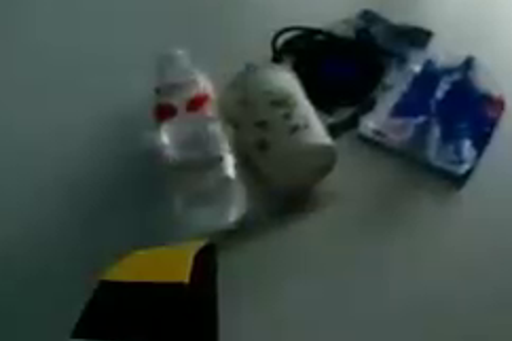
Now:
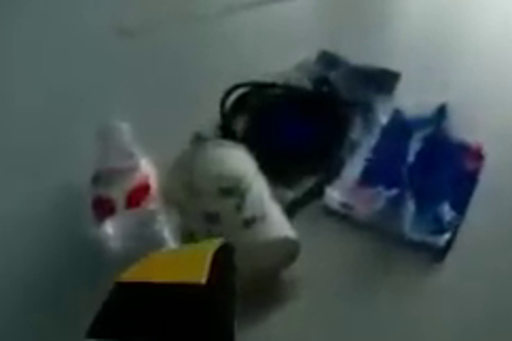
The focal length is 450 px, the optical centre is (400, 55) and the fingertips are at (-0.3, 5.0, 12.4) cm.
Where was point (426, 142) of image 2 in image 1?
[453, 86]
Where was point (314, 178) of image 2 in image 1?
[351, 110]
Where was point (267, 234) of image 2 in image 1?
[310, 140]
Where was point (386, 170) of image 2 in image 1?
[415, 107]
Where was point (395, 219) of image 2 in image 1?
[422, 147]
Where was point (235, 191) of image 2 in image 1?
[284, 104]
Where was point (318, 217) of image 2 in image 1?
[353, 142]
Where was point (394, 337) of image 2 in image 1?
[413, 246]
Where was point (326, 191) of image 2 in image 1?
[361, 121]
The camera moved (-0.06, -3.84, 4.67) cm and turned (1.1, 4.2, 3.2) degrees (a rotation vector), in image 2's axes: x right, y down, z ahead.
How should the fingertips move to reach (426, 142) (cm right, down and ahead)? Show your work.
Same point in image 1: (453, 86)
Lens distortion: small
With the camera's turn undone = (453, 86) rotated by (-1.1, -4.2, -3.2) degrees = (422, 92)
Parallax in y = 92 − 142 = -50 px
Pixels from centre = 92 − 55 = 37 px
Depth = (focal length × move down − pixels from centre × move ahead) / parallax = (450 × (-3.84) − 37 × 4.67) / (-50) = (-1728 − 172.79) / (-50) = -1900.79 / (-50) = 38.0 cm
Right of the camera ≈ 2.2 cm
Down from the camera ≈ 7.5 cm
From the fingertips = (right, down, depth) − fingertips = (2.2, 7.5, 38.0) − (-0.3, 5.0, 12.4) = (2.5, 2.5, 25.6) cm
Between the fingers? no
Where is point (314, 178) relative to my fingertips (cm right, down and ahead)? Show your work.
Same point in image 1: (351, 110)
Lens distortion: too large to triangulate
Estimated depth ≈ 34.5 cm
Right of the camera ≈ -6.9 cm
Down from the camera ≈ 9.9 cm
From the fingertips = (right, down, depth) − fingertips = (-6.9, 9.9, 34.5) − (-0.3, 5.0, 12.4) = (-6.6, 4.9, 22.1) cm
Between the fingers? no
